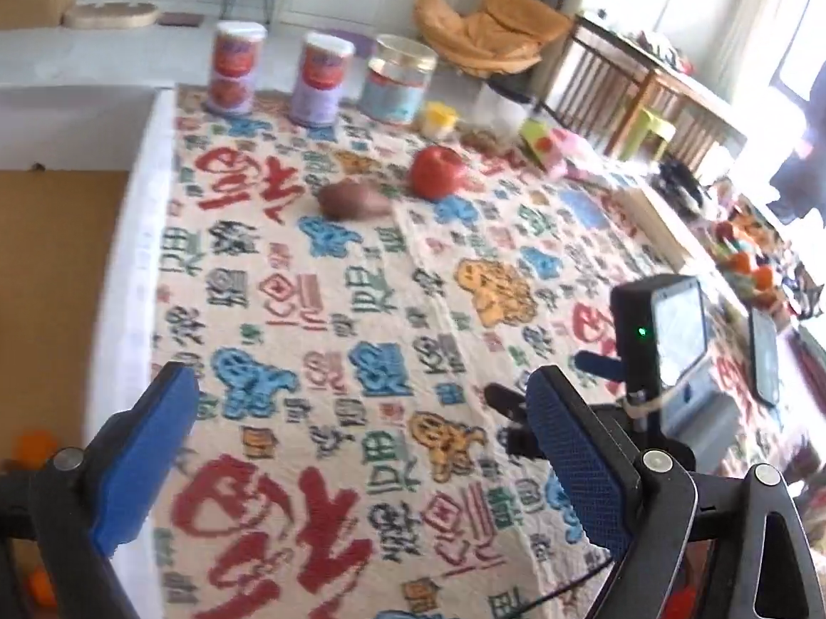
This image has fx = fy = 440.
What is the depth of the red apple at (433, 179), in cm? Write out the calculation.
Actual span ~ 6.7 cm
Endpoints: (426, 199), (447, 147)
Span in pixels = sqrt((447 - 426)**2 + (199 - 147)**2) = 56 px
Distance from the camera = focal length * actual span / span in pixels = 440 * 6.7 / 56 = 52.6 cm
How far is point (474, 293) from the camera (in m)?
0.417
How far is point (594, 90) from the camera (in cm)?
205.9
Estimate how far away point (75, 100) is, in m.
0.331
